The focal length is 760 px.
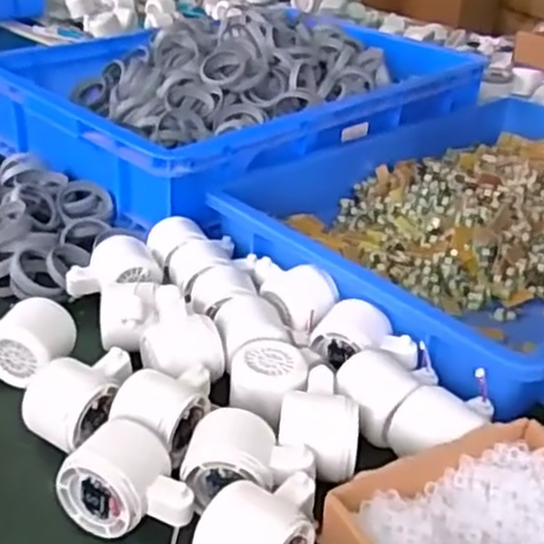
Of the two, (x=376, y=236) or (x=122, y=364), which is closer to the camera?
(x=122, y=364)

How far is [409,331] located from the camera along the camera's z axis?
24.05 inches

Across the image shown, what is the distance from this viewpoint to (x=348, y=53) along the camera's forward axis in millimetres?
997

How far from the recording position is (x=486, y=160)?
0.920m

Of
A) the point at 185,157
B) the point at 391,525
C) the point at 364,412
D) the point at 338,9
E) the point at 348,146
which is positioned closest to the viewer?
the point at 391,525

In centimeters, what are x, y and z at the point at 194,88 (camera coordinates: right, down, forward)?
(-9.6, -22.7, 92.3)

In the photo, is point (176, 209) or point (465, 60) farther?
point (465, 60)

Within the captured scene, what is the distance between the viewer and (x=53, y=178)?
0.858 m

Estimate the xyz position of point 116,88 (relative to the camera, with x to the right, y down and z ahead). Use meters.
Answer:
(-0.213, -0.251, 1.019)

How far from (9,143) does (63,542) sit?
2.061ft

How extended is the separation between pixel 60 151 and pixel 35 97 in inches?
2.94

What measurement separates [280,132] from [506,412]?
1.361 feet

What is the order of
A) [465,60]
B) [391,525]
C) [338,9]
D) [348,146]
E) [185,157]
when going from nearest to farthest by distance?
1. [391,525]
2. [185,157]
3. [348,146]
4. [465,60]
5. [338,9]

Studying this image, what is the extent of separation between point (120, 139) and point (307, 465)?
424mm

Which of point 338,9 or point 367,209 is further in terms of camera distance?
point 338,9

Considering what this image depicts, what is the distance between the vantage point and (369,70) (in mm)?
988

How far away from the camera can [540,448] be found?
1.680 feet

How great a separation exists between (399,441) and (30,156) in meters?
0.601

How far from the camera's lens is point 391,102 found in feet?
3.204

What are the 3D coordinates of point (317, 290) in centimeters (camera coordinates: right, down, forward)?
(4.0, 1.6, 66.4)

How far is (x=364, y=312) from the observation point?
0.636 m

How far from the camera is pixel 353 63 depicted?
3.258 feet

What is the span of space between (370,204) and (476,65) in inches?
14.49
